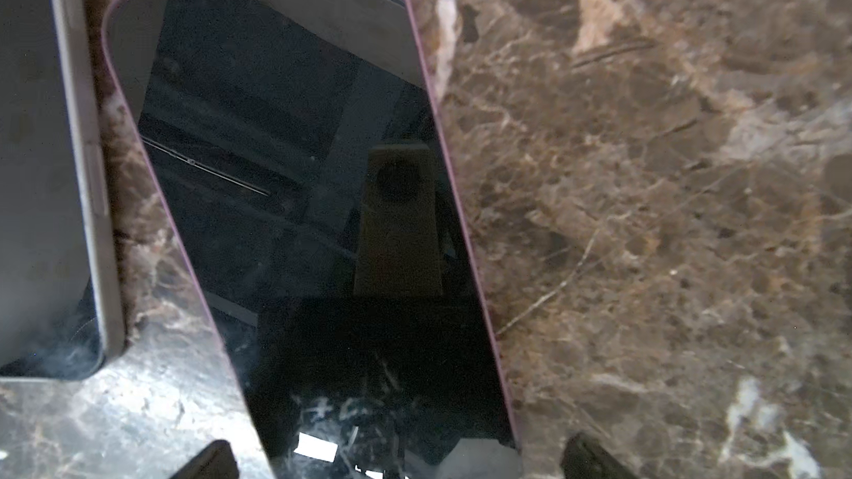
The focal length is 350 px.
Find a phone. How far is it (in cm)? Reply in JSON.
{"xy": [264, 59], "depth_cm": 8.8}
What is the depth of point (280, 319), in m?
0.100
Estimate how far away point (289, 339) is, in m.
0.101
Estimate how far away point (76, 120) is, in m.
0.083
